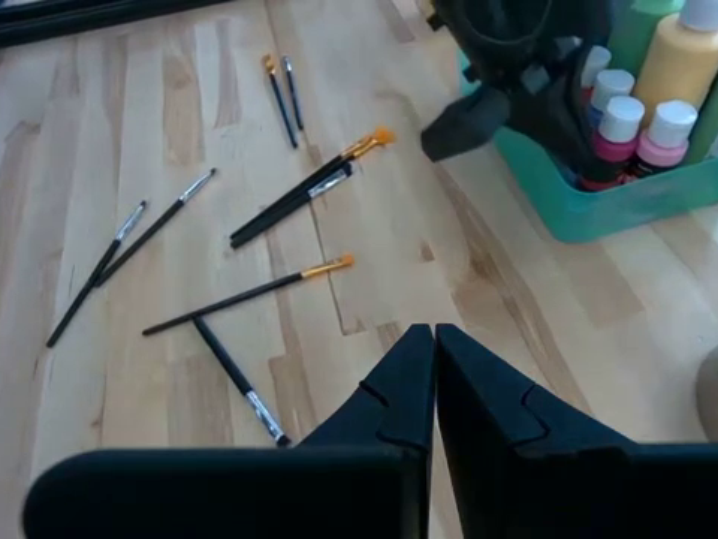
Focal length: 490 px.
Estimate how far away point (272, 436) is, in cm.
31.6
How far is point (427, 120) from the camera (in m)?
0.495
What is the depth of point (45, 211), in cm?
45.4
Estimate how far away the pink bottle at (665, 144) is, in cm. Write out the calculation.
True span ~ 3.3 cm
Edge pixels: (640, 135), (685, 151)
Span in pixels = sqrt((685 - 640)**2 + (151 - 135)**2) = 48 px
Distance from the camera = focal length * true span / span in pixels = 490 * 3.3 / 48 = 33.7 cm
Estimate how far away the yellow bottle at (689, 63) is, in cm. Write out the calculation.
True span ~ 4.7 cm
Edge pixels: (651, 44), (714, 76)
Span in pixels = sqrt((714 - 651)**2 + (76 - 44)**2) = 71 px
Distance from the camera = focal length * true span / span in pixels = 490 * 4.7 / 71 = 32.4 cm
